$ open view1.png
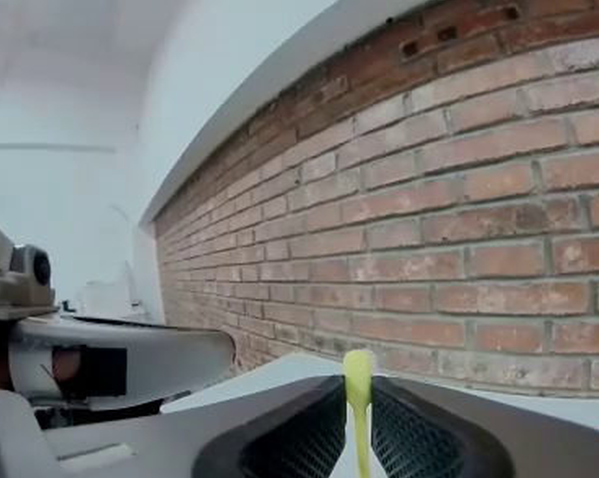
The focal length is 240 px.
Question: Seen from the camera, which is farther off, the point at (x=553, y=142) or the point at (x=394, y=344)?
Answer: The point at (x=394, y=344)

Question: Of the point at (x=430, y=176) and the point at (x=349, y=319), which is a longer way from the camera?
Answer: The point at (x=349, y=319)

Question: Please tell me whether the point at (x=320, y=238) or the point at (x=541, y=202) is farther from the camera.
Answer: The point at (x=320, y=238)

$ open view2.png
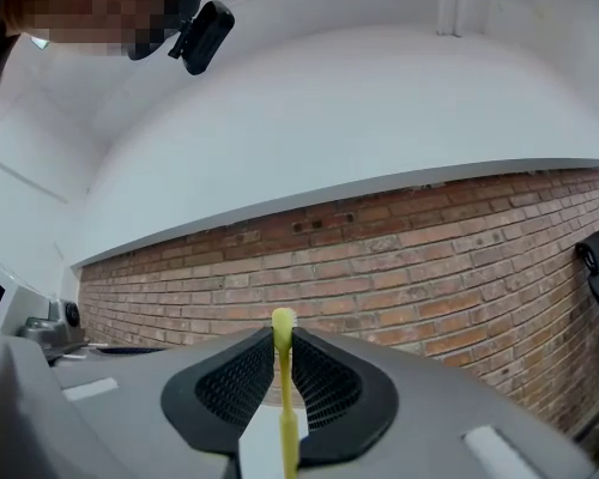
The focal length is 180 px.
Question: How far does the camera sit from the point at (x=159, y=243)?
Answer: 83.1cm

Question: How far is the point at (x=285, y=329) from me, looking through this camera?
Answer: 10.9cm

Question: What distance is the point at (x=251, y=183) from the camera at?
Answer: 59.1cm

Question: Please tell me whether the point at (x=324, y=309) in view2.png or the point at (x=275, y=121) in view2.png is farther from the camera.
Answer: The point at (x=275, y=121) in view2.png

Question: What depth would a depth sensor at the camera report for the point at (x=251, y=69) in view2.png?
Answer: 85.7cm

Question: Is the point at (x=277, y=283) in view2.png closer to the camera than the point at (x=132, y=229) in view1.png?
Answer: Yes

